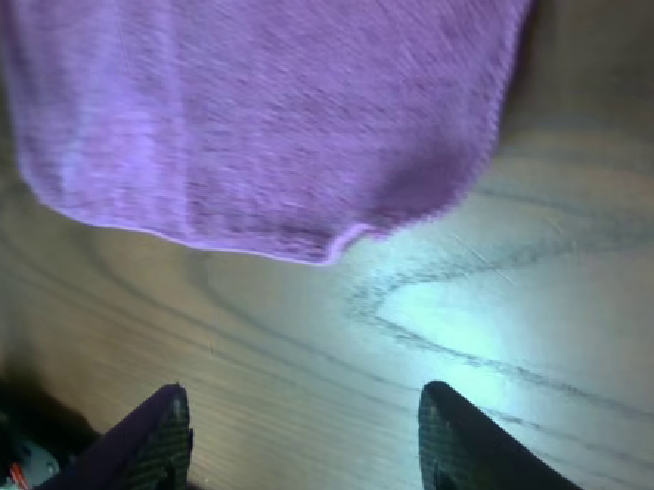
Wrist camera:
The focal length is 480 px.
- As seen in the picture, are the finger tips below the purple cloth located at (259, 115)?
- Yes
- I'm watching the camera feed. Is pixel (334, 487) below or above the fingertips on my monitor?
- Below
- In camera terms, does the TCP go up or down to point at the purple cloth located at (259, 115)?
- Up
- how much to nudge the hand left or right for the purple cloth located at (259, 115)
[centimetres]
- Left 1.7 cm
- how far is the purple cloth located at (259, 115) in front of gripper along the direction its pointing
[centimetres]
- About 12.9 cm
